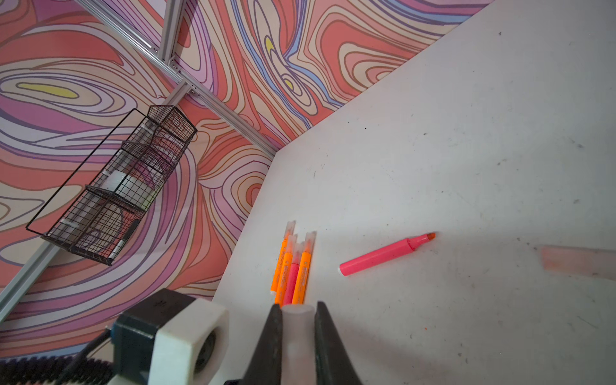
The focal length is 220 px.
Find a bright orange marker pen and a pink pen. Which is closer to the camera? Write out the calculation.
Bright orange marker pen: pixel (289, 223), depth ≈ 45.8 cm
Pink pen: pixel (403, 247), depth ≈ 23.4 cm
Compare the depths: 23.4 < 45.8
Closer to the camera: pink pen
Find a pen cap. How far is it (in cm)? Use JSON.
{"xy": [311, 235], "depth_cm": 38.2}
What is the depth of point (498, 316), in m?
0.162
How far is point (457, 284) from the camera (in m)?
0.191
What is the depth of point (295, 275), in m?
0.358
